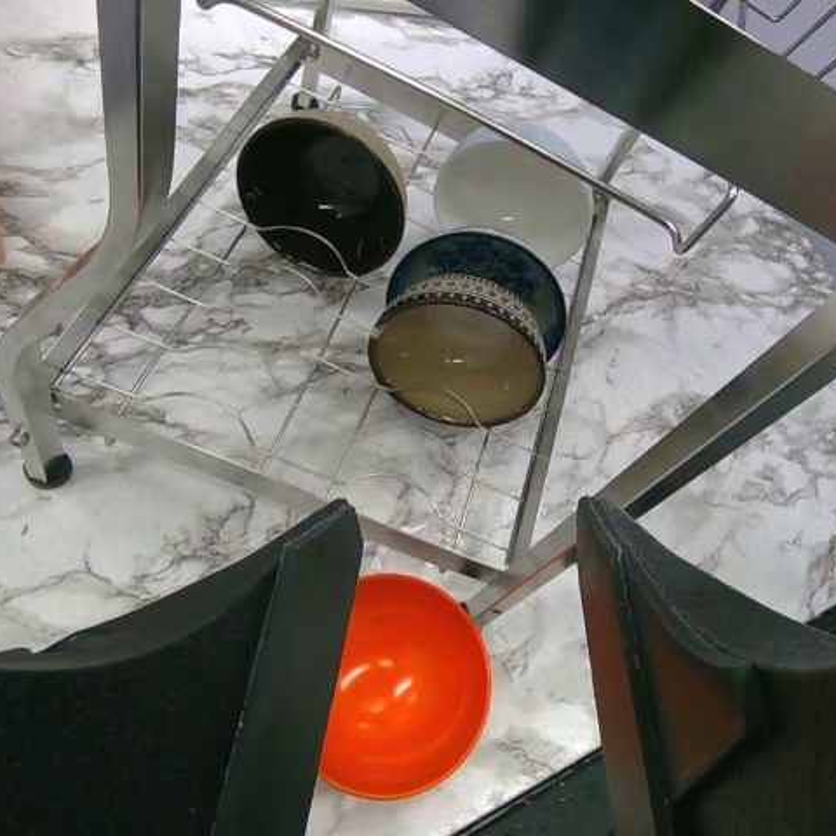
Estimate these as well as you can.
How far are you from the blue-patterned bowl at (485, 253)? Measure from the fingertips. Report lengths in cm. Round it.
29 centimeters

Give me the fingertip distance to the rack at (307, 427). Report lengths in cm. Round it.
34 centimeters

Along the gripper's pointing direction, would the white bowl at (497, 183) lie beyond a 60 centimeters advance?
no

